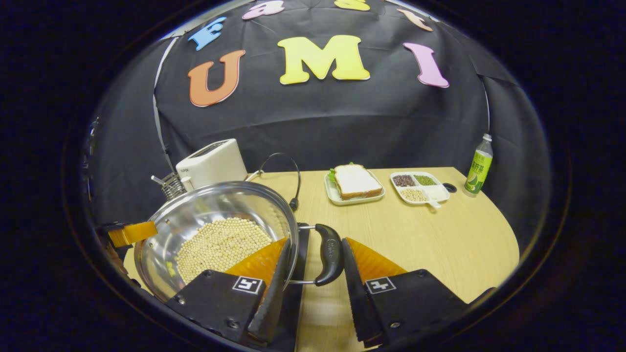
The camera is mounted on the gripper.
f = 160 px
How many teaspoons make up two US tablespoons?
Six teaspoons

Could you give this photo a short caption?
Gripper at a table set with food

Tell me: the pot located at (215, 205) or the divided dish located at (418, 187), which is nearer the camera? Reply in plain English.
Of the pot located at (215, 205) and the divided dish located at (418, 187), the lower depth value goes to the pot.

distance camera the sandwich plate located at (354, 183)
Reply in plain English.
The sandwich plate located at (354, 183) sits 39.7 centimetres from the camera.

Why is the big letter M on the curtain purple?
It isn't purple; the M is yellow.

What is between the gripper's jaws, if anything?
A curved black handle

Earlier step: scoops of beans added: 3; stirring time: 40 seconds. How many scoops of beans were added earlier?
3 scoops of beans were added.

